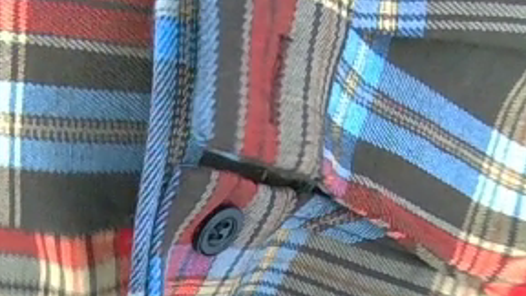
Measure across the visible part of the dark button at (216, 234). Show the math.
Actual span ≈ 1.4 cm
Opposite edges: (205, 253), (234, 207)
Span in the image = √((234 − 205)² + (253 − 207)²) = 54 px
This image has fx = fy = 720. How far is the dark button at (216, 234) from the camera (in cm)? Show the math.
Depth = focal length × actual span / span in the image = 720 × 1.4 / 54 = 18.7 cm
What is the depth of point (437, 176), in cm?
18.9
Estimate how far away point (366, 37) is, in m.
0.180
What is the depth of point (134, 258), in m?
0.163
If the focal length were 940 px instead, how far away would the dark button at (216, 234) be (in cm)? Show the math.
Depth = focal length × actual span / span in the image = 940 × 1.4 / 54 = 24.4 cm
